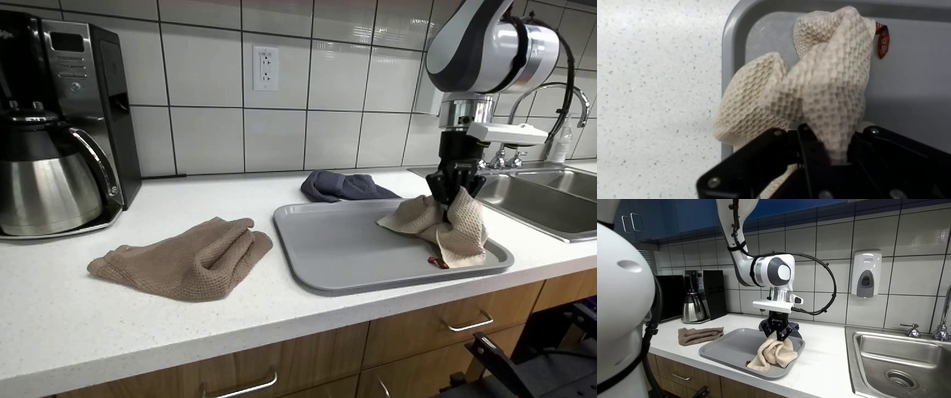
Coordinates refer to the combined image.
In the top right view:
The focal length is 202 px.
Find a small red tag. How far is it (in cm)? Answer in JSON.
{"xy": [884, 41], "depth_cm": 20.4}
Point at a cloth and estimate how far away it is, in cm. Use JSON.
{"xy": [837, 66], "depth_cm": 12.3}
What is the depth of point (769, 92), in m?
0.14
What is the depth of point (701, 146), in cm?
21.7
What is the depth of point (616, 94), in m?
0.20
